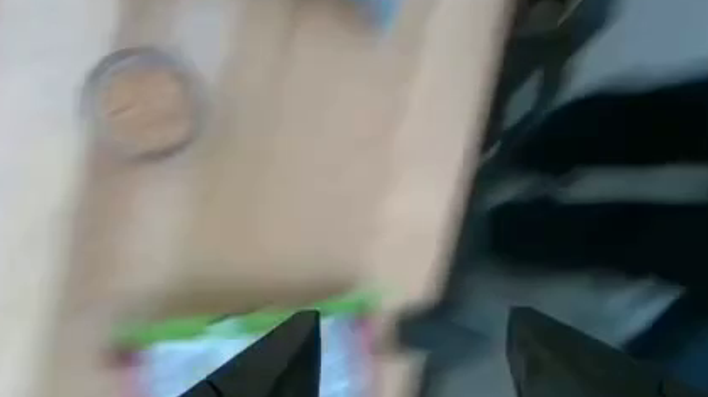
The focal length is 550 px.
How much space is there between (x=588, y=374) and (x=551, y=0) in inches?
9.47

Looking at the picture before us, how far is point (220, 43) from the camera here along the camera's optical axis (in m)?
0.24

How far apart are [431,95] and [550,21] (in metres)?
0.07

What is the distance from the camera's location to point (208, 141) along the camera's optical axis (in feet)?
0.81

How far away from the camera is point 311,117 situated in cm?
26.3

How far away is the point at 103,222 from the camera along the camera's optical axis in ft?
0.76

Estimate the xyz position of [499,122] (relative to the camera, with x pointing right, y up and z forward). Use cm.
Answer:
(8.0, 4.2, 30.5)

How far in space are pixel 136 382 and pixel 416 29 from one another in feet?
0.69

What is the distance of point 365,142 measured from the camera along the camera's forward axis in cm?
27.5

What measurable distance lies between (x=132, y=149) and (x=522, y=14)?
0.670 ft

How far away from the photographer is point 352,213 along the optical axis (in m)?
0.28

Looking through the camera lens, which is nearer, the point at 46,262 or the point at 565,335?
the point at 565,335

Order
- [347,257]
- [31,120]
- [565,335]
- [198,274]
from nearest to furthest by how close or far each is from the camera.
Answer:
[565,335], [31,120], [198,274], [347,257]

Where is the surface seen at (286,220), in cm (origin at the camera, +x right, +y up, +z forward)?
(-3.2, -1.1, 26.3)

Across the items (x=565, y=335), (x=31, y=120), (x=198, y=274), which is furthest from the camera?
(x=198, y=274)

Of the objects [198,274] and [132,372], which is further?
[198,274]

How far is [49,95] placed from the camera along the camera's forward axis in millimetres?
221

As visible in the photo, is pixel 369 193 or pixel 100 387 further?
pixel 369 193

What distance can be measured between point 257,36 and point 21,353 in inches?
6.67

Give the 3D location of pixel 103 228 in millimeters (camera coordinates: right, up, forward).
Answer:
(-106, -13, 232)

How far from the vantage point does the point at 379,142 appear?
27.8cm

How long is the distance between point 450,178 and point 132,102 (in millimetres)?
161

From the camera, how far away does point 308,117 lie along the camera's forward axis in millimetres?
263
